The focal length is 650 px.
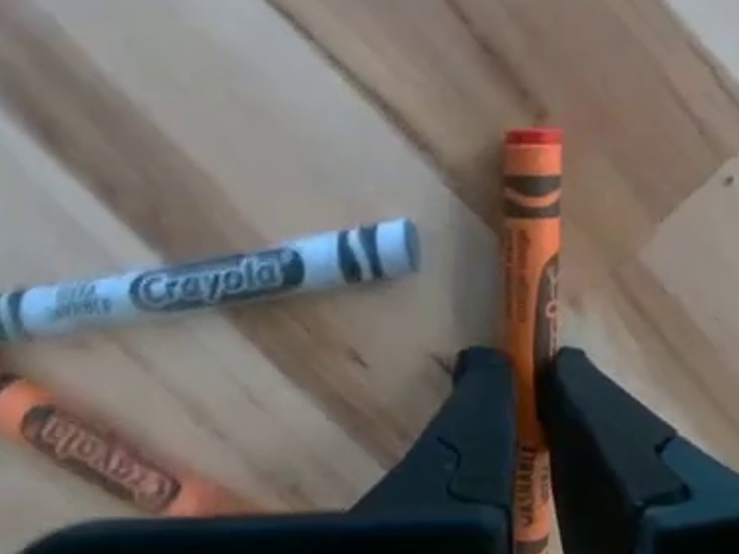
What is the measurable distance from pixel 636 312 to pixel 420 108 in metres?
0.05

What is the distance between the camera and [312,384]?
0.12m

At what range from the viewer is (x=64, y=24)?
0.11 meters

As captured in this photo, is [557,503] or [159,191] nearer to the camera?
[557,503]

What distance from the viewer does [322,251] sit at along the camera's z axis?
0.336ft

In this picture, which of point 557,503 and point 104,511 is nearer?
point 557,503

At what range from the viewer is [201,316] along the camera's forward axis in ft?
0.38

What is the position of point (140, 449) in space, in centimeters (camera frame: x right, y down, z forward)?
(-4.0, 3.1, 12.5)

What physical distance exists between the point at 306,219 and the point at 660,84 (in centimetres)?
6.0

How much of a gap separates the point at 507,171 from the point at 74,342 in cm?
8.2

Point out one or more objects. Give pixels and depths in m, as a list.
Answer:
- blue-grey crayon (173,290): 0.109 m
- orange crayon (527,271): 0.096 m

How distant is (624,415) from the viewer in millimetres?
75

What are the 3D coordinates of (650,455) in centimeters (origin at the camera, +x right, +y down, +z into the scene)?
(3.0, 1.9, 6.5)

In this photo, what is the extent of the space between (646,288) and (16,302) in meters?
0.10

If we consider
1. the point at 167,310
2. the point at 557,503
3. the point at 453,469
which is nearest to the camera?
the point at 453,469

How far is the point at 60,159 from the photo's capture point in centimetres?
11.6

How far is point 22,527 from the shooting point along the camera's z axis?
0.13 m

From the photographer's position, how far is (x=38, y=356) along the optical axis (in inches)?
4.92
